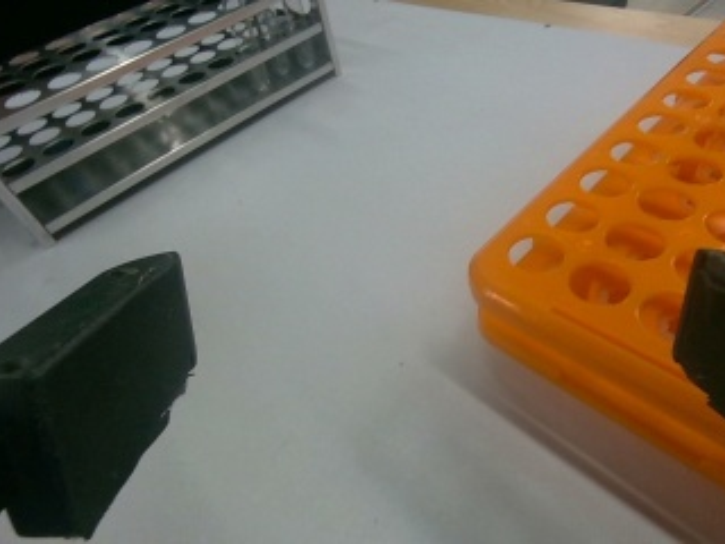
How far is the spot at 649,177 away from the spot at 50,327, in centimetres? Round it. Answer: Approximately 18 centimetres.
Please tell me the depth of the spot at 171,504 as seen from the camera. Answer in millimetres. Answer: I'd estimate 179 millimetres.
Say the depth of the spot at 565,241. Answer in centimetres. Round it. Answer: The camera is 16 centimetres from the spot at 565,241.
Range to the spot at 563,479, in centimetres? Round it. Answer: About 16 centimetres from the camera.
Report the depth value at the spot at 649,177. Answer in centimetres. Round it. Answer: Somewhere near 17 centimetres.
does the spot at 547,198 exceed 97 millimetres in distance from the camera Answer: Yes.
